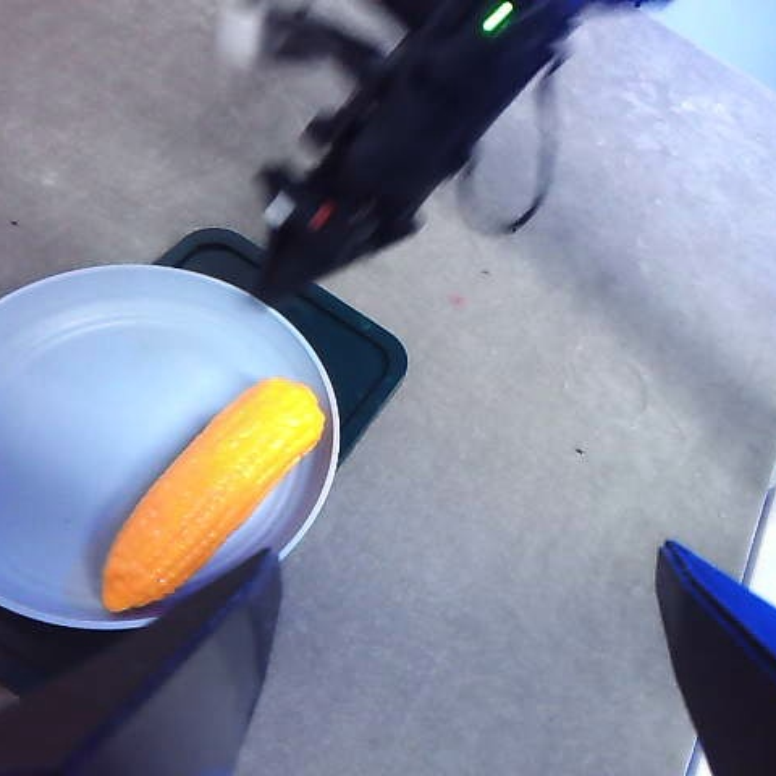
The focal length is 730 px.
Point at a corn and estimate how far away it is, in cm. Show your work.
Pixel: (219, 489)
Edge pixels: (104, 604), (306, 386)
Size in pixels = √((306 - 104)² + (604 - 386)²) = 297 px
Actual size ≈ 14.2 cm
Distance = focal length × actual size / size in pixels = 730 × 14.2 / 297 = 34.9 cm
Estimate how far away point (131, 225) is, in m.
0.48
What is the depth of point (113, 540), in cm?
36.9
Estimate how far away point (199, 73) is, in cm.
56.2
